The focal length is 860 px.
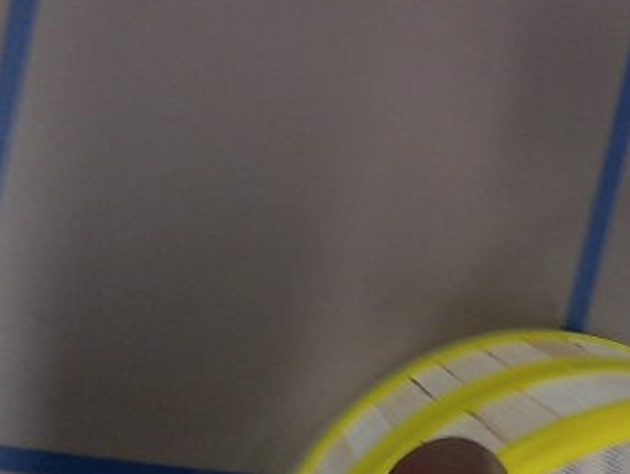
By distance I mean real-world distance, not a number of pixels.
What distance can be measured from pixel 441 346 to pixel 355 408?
4.4 centimetres

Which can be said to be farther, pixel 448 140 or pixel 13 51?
pixel 448 140

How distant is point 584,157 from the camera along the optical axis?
1.157 ft

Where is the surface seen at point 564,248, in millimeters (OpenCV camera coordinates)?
(104, 5, 354)

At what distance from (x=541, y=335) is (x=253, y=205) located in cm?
12.8

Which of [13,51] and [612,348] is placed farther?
[612,348]

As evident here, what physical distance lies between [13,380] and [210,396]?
0.072 metres

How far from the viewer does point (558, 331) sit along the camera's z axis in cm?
35.5

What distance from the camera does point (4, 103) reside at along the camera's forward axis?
1.043 feet

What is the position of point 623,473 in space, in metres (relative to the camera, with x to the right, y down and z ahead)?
(0.101, 0.077, 0.275)

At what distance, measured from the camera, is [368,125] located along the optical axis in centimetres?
33.8

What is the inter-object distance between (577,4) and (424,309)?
0.456 feet

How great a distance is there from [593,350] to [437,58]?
0.133 metres

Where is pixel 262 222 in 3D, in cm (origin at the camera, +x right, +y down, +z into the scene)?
(-2.0, -0.6, 33.4)

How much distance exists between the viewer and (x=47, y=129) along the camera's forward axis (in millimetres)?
321

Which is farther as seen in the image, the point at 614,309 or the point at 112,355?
the point at 614,309

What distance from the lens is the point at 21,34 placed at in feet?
1.041

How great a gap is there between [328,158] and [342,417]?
0.101 m

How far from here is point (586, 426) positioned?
23.8 centimetres

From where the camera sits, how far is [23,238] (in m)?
0.322

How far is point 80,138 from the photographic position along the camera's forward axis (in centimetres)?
32.3
